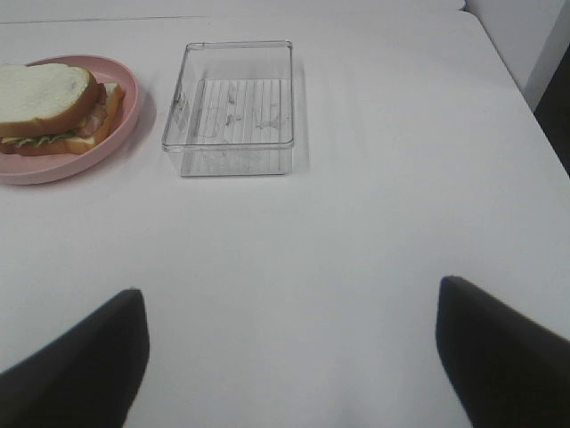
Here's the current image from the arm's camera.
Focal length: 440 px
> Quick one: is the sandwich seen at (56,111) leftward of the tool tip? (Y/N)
Y.
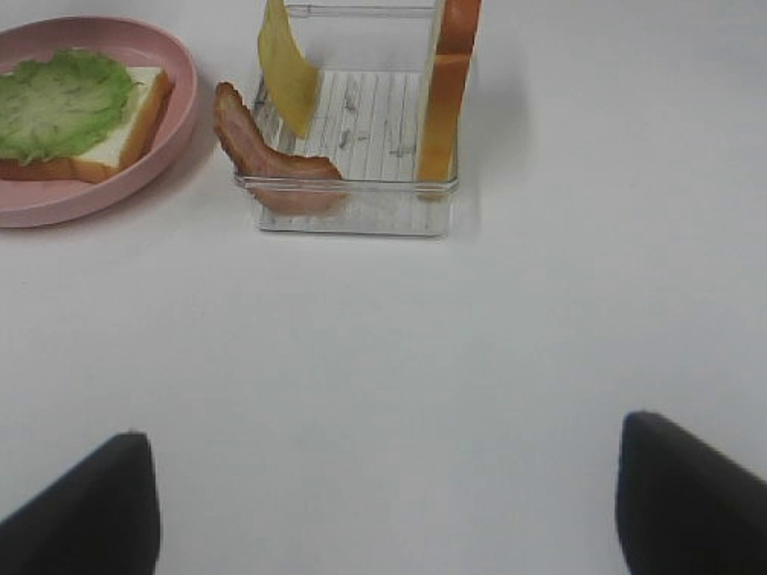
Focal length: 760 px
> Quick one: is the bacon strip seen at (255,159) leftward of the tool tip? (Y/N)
Y.
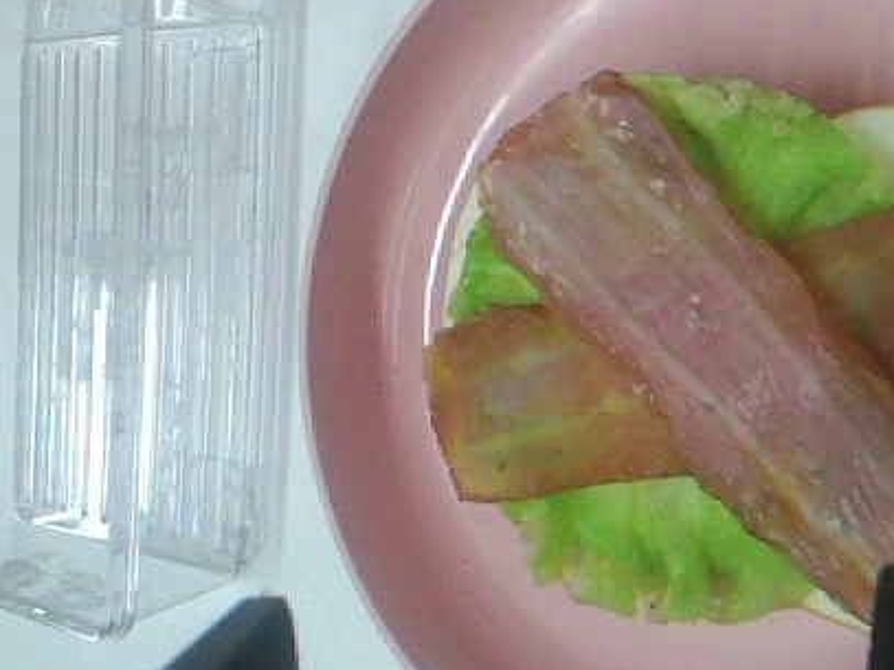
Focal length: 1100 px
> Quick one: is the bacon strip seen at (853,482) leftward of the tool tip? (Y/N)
N.
